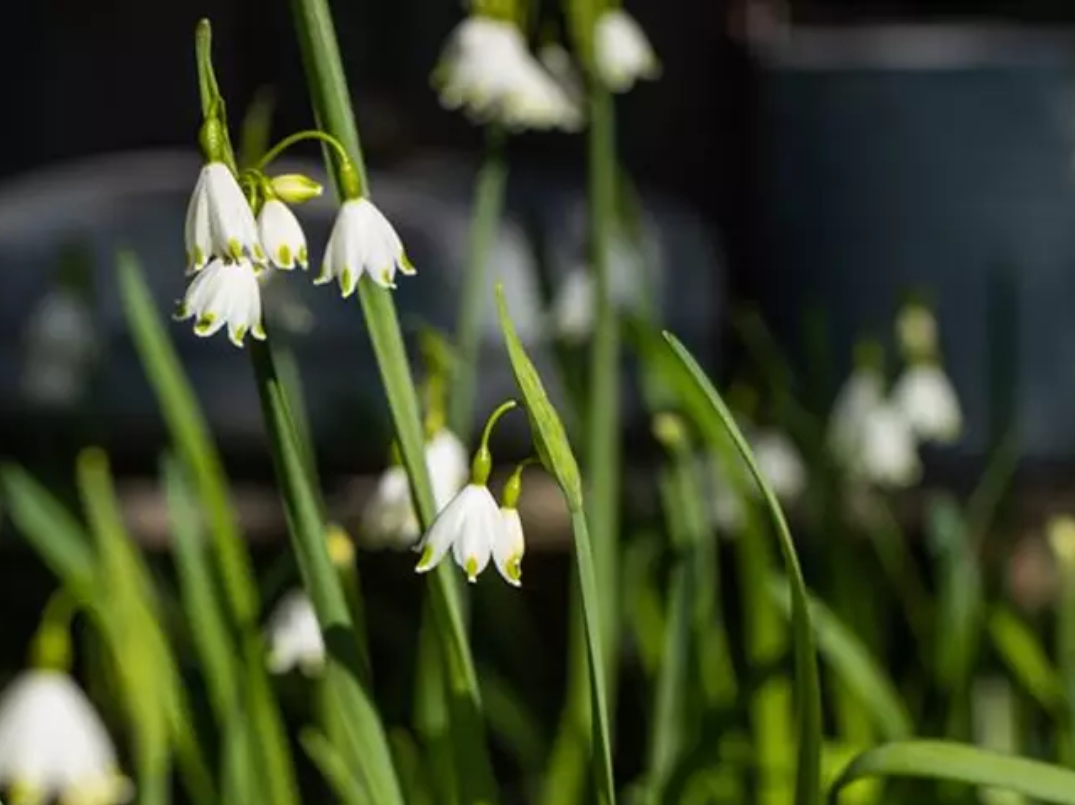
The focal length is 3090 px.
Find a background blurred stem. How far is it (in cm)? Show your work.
Location: (475, 277)
Edges: (459, 431), (496, 125)
Size in pixels = sqrt((496 - 459)^2 + (431 - 125)^2) = 308 px
Physical size ≈ 6.5 cm
Depth = focal length * physical size / size in pixels = 3090 * 6.5 / 308 = 65.2 cm
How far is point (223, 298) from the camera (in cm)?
48.4
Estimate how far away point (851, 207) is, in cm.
95.6
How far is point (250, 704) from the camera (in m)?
0.635
